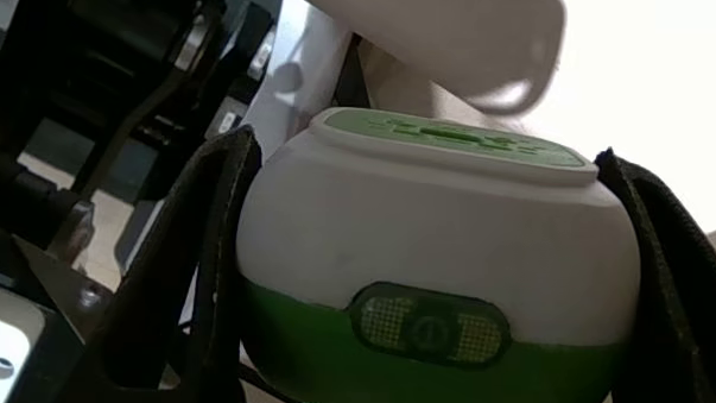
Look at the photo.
### the spot at pixel (196, 68) or the spot at pixel (551, 33) nearer to camera
Options: the spot at pixel (551, 33) | the spot at pixel (196, 68)
the spot at pixel (551, 33)

### depth from camera for the spot at pixel (698, 102)
Options: 31.9 centimeters | 65.2 centimeters | 15.6 centimeters | 7.6 centimeters
31.9 centimeters

### depth from camera for the spot at pixel (17, 357)
Options: 74.5 centimeters | 15.9 centimeters | 34.4 centimeters
34.4 centimeters

### Work out how far the spot at pixel (435, 6) is from the spot at pixel (196, 68).
Options: 62.0 centimeters | 34.4 centimeters
62.0 centimeters

### Guess how far the spot at pixel (435, 6) is from the lens.
Options: 30.5 centimeters | 97.9 centimeters | 54.6 centimeters | 175.4 centimeters
30.5 centimeters

### Say the depth of the spot at pixel (578, 37).
Options: 30.7 centimeters | 14.2 centimeters | 3.0 centimeters | 6.6 centimeters
30.7 centimeters

### I'd like the distance from the camera to the spot at pixel (464, 54).
Options: 31.4 centimeters | 55.5 centimeters | 17.8 centimeters | 98.1 centimeters
31.4 centimeters

### Measure how far the spot at pixel (464, 54) and the spot at pixel (17, 357) are from each other.
Options: 23.9 centimeters | 13.5 centimeters | 42.3 centimeters
23.9 centimeters

